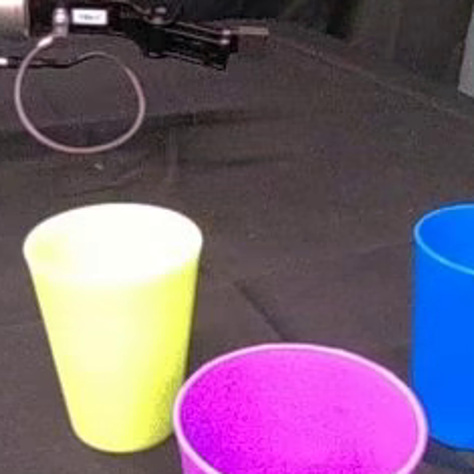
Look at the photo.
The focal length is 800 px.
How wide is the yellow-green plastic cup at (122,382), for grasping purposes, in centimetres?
Approx. 5.2 centimetres.
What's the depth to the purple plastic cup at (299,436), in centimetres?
Approx. 24.2 centimetres.
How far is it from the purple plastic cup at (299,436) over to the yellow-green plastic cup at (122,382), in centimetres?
Approx. 7.4 centimetres.
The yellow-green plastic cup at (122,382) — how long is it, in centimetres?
Approx. 9.6 centimetres.
